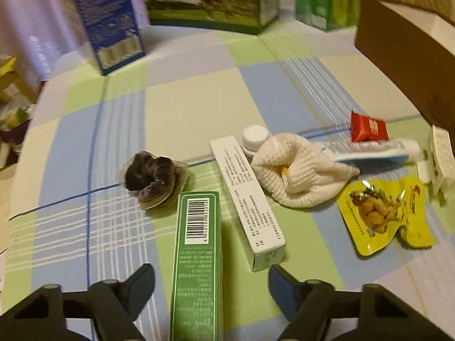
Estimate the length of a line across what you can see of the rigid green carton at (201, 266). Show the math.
Real span ≈ 3.2 cm
Endpoints: (173, 266), (222, 266)
Span in pixels = 222 − 173 = 49 px
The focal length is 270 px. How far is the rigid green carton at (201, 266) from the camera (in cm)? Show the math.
Depth = focal length × real span / span in pixels = 270 × 3.2 / 49 = 17.6 cm
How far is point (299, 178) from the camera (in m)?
0.221
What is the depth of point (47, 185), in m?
0.303
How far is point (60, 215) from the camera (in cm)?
27.7
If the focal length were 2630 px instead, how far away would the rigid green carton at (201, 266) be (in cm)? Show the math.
Depth = focal length × real span / span in pixels = 2630 × 3.2 / 49 = 171.8 cm
